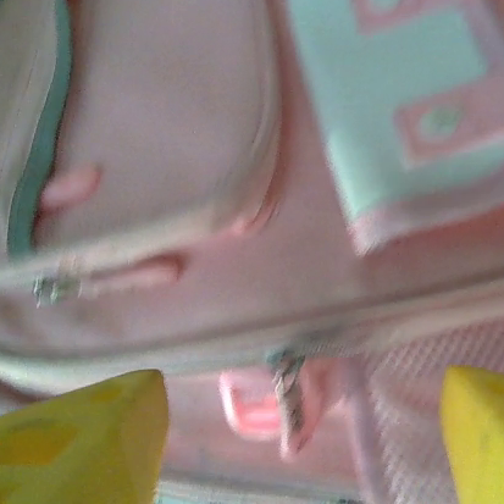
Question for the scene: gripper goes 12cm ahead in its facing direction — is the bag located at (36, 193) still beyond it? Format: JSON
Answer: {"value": false}
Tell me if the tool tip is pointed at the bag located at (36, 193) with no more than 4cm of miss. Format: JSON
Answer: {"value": false}
